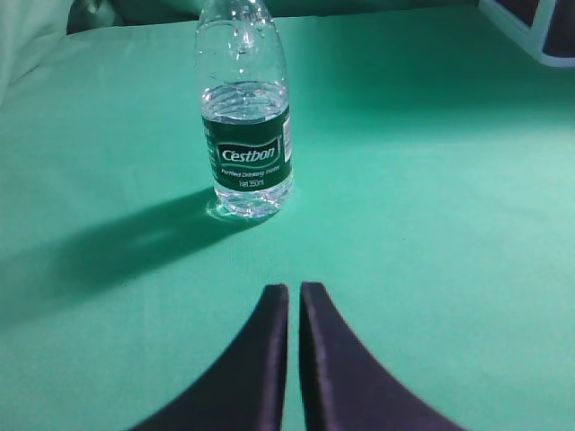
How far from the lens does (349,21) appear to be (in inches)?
25.93

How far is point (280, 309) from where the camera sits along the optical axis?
10.1 cm

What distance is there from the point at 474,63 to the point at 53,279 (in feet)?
1.609

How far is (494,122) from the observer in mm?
422

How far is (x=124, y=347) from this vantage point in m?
0.256

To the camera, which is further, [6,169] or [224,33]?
[6,169]

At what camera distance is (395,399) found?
0.069 meters

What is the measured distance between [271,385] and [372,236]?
25.0 centimetres

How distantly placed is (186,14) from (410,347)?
622mm

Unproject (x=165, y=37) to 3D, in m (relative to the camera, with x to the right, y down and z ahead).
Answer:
(-0.178, -0.238, 0.648)

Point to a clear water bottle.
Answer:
[245, 136]

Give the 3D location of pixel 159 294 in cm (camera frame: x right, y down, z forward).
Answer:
(-8.2, 6.0, 28.3)

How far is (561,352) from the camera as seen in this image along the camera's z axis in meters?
0.242

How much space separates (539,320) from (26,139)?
1.508 feet

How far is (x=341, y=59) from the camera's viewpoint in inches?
21.86

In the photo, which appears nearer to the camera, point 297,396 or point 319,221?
point 297,396

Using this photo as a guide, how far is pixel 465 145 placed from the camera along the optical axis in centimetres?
39.6

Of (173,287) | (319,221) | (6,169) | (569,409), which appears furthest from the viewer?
(6,169)
